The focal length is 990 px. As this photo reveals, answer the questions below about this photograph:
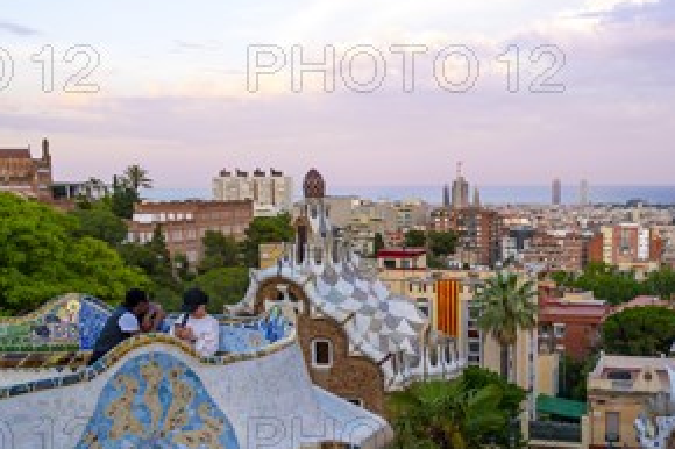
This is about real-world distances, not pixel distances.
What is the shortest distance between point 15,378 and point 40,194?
60530 millimetres

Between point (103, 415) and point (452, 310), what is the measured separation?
104ft

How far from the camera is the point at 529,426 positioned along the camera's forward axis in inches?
1319

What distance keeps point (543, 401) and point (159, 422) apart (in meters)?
31.5

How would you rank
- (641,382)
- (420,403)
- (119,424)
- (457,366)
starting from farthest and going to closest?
(641,382)
(457,366)
(420,403)
(119,424)

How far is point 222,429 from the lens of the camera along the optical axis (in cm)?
813

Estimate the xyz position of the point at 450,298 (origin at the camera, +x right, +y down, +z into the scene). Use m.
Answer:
(4.45, 2.93, 38.72)

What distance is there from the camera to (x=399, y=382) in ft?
72.7

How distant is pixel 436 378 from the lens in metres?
22.7

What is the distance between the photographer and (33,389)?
291 inches

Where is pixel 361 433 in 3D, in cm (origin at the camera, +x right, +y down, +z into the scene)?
(29, 251, 1174)

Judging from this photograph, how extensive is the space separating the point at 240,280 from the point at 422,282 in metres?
11.0

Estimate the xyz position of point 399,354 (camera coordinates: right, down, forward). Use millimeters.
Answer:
(1404, 2984, 22467)

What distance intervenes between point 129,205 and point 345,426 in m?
69.7

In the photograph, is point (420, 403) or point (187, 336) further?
point (420, 403)

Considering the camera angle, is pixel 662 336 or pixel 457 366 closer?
pixel 457 366

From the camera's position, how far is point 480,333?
3612cm

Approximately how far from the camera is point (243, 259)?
68287 mm

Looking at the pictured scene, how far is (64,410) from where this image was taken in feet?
24.4

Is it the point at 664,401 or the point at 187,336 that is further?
the point at 664,401

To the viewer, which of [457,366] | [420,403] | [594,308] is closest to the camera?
[420,403]

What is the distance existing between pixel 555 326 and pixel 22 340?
130ft

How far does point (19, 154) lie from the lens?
80.4 m
